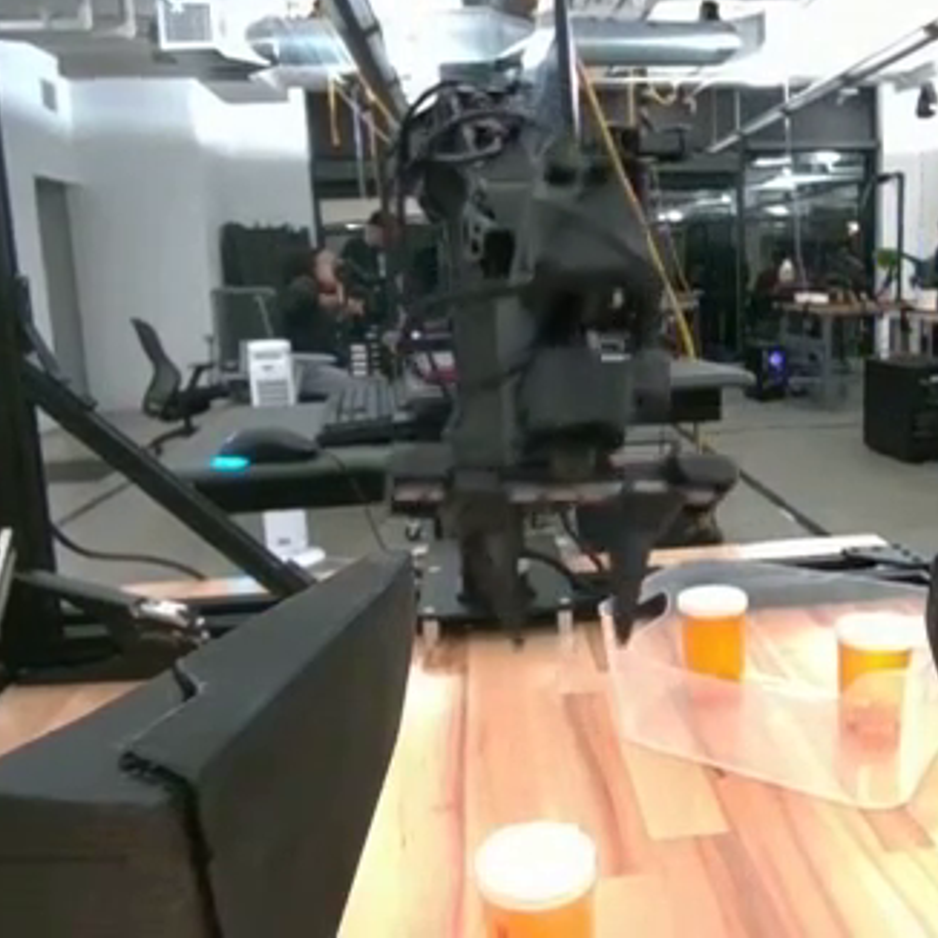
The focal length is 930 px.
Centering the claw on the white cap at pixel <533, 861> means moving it 3.5 centimetres left and 22.4 centimetres down.
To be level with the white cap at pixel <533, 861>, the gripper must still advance 17.6 centimetres.
